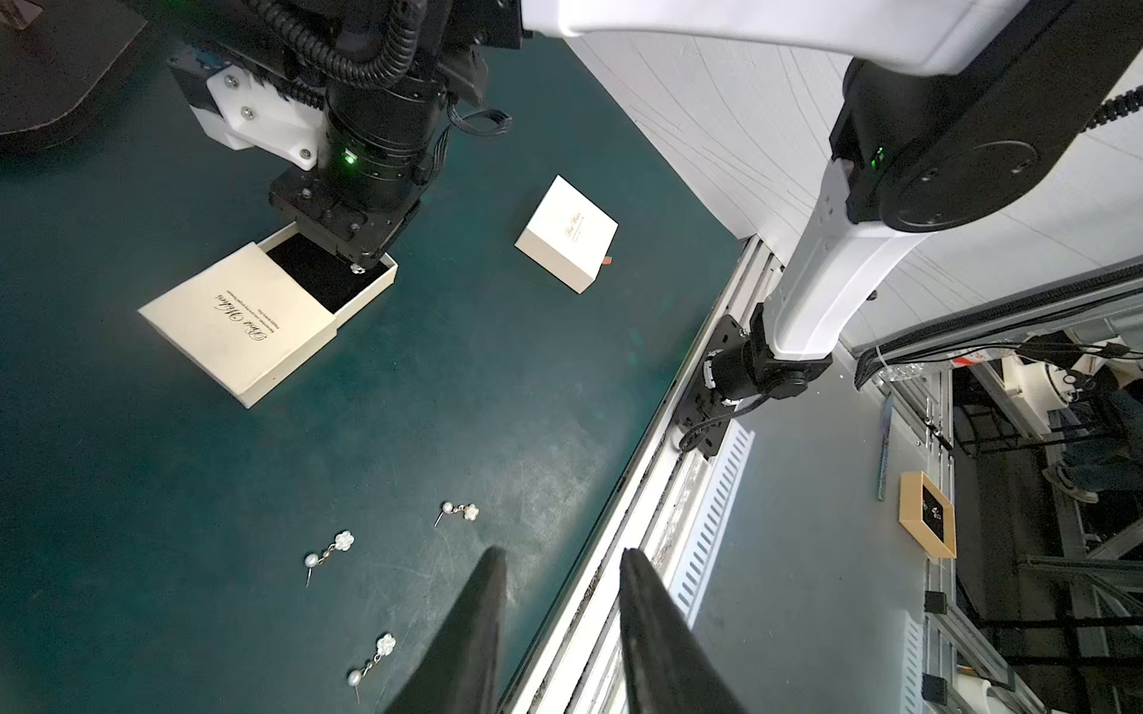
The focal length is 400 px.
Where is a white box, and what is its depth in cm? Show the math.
Location: (565, 239)
Opposite edges: (536, 210), (602, 259)
Size in pixels = sqrt((602 - 536)^2 + (259 - 210)^2) = 82 px
Actual size: about 8.8 cm
Depth = focal length * actual size / size in pixels = 400 * 8.8 / 82 = 42.9 cm
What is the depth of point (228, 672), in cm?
24.3
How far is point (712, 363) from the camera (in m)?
0.498
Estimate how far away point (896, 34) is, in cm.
14.9
